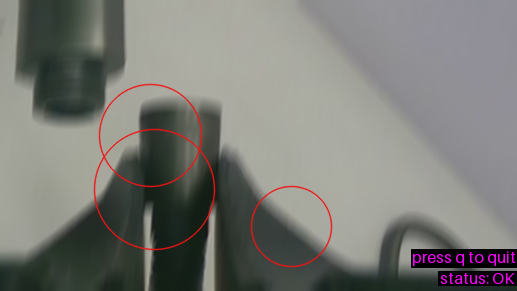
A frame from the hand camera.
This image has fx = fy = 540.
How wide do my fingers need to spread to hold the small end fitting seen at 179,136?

0.8 inches

